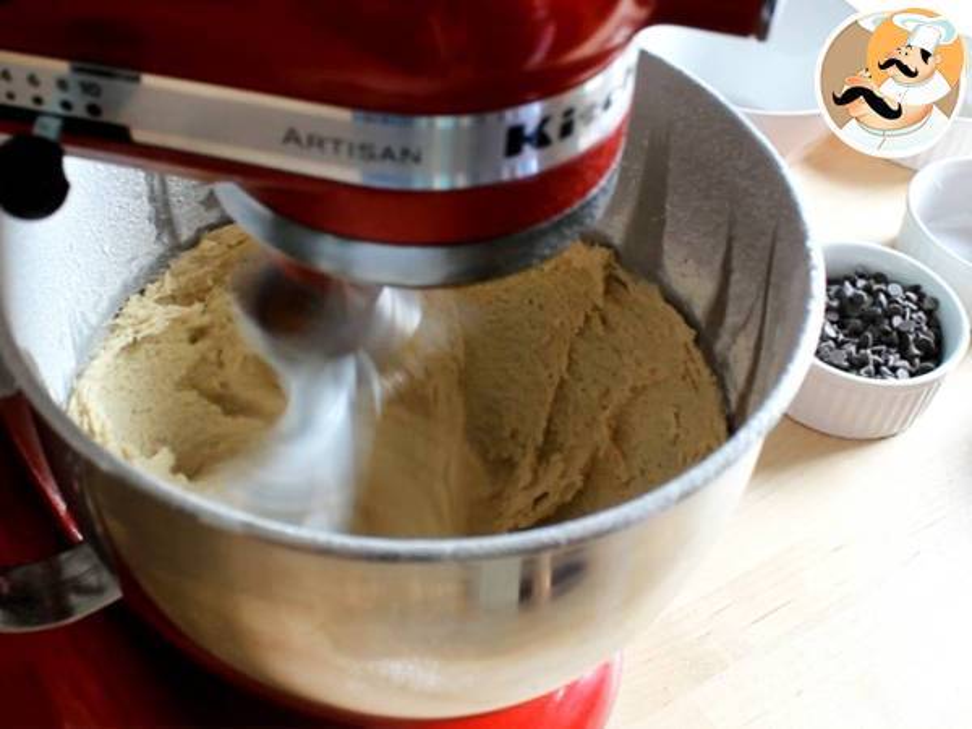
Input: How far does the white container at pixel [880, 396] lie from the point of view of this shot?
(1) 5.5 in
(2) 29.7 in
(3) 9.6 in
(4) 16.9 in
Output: (2) 29.7 in
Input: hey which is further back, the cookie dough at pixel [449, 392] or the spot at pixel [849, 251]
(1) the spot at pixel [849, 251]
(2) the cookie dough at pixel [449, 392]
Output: (1) the spot at pixel [849, 251]
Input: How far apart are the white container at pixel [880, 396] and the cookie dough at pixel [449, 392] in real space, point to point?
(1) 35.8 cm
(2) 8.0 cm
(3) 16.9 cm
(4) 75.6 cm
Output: (3) 16.9 cm
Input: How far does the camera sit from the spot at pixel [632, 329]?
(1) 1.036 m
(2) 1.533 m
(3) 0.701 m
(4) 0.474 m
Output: (3) 0.701 m
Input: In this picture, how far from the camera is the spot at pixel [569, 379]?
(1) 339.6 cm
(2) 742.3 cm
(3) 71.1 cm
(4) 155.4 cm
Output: (3) 71.1 cm
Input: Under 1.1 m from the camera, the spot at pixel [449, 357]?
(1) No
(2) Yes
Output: (2) Yes
